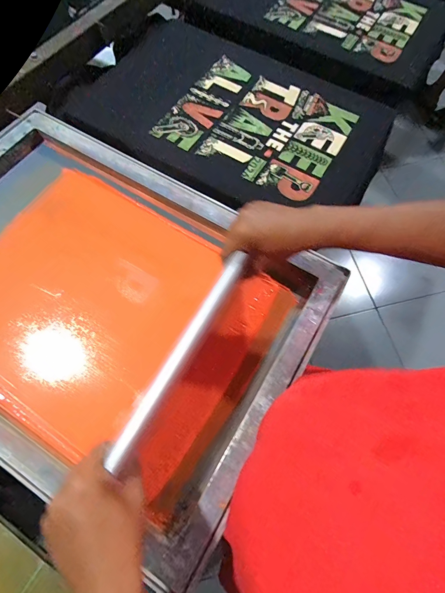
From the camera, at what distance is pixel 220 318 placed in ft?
1.56

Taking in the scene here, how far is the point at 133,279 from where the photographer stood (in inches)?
19.62

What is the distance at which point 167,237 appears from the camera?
52.2 cm

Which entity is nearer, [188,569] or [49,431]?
[188,569]

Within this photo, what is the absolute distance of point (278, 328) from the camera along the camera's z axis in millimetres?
474

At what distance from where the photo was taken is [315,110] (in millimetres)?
659

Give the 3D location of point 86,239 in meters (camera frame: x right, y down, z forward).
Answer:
(-0.234, -0.098, 0.526)

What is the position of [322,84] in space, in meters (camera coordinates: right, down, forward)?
(0.230, -0.490, 0.706)

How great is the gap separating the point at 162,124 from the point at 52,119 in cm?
20.6

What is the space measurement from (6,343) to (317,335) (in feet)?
1.51

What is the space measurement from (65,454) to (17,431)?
0.07 meters

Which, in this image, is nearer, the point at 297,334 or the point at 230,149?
the point at 297,334

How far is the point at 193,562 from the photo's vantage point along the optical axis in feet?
1.14

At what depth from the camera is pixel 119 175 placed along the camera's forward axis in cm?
55.9

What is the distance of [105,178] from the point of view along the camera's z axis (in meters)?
0.57

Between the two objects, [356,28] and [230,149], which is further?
[356,28]

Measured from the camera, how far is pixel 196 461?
0.41 meters

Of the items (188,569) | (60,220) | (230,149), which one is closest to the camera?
(188,569)

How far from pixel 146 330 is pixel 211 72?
0.61 metres

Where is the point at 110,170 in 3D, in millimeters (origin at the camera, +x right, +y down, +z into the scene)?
(-205, -232, 562)

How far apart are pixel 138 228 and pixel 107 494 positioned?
398 mm

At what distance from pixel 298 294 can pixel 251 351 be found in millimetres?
119

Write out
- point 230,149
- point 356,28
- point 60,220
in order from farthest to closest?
point 356,28, point 230,149, point 60,220
